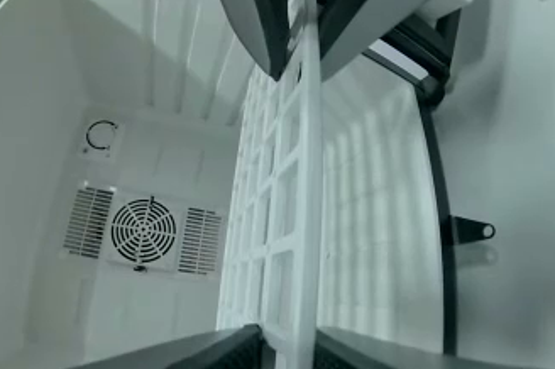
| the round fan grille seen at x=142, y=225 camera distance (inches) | 12.0 |
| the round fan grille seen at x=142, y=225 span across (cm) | 8.1 |
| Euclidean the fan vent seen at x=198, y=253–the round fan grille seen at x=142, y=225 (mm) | 80 |
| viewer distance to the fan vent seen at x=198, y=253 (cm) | 32.8 |
